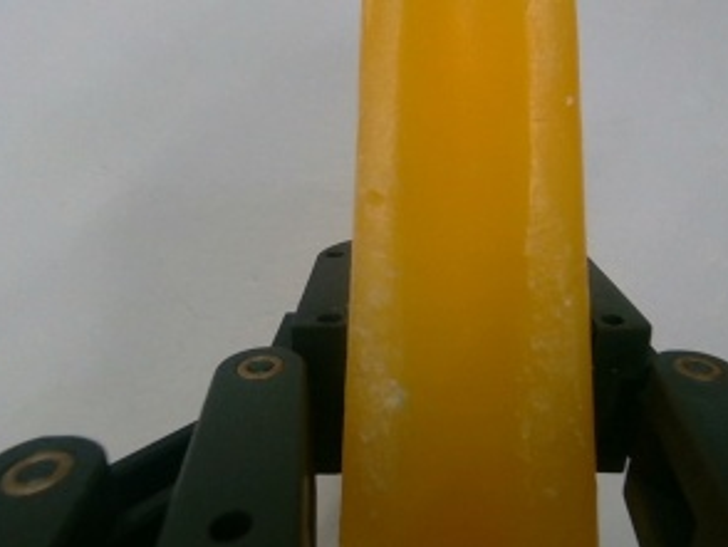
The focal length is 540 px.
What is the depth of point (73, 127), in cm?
16.2
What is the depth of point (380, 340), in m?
0.074
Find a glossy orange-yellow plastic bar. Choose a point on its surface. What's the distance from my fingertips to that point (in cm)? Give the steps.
Where the fingertips would meet: pixel (437, 274), depth ≈ 10.8 cm
Glossy orange-yellow plastic bar: pixel (469, 456), depth ≈ 6.9 cm
Ahead = object depth - fingertip depth = 6.9 - 10.8 = -3.9 cm
Right of the fingertips ≈ 0.2 cm
Down from the fingertips ≈ 2.5 cm
Total distance = √(ahead² + right² + down²) = √((-3.9)² + 0.2² + 2.5²) = 4.6 cm
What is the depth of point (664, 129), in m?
0.174
